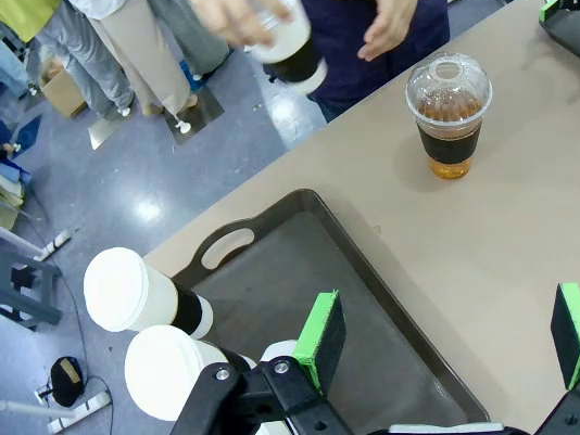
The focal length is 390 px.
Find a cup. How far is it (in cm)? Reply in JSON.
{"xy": [450, 88], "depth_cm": 36.8}
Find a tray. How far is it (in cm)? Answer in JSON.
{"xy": [392, 380], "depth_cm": 40.8}
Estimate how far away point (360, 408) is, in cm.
39.8
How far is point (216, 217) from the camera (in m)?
0.559
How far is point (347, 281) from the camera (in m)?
0.475
